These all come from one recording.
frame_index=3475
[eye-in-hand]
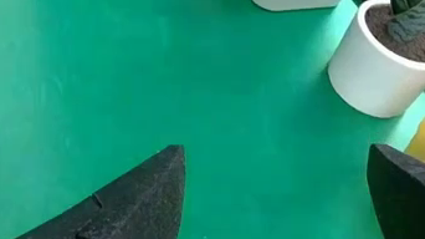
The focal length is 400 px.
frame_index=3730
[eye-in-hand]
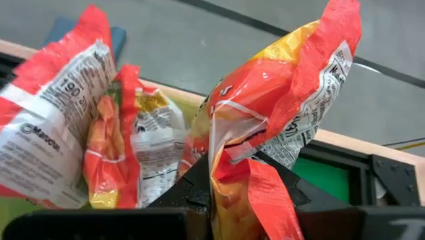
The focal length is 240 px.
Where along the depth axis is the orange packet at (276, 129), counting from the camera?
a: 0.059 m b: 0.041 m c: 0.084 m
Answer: c
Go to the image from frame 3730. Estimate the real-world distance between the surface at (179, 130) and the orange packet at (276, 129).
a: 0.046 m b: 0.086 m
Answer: b
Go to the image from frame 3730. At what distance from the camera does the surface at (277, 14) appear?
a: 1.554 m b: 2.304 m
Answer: a
